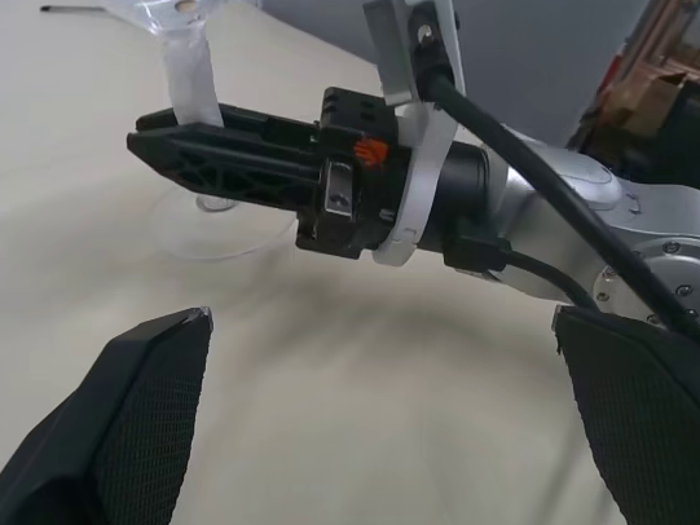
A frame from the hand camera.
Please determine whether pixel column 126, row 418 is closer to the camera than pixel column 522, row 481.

yes

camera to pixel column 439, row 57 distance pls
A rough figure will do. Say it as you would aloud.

six inches

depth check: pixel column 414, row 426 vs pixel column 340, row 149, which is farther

pixel column 414, row 426

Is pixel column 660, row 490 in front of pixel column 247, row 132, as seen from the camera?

yes

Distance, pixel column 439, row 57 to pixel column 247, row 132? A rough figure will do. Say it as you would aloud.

three inches

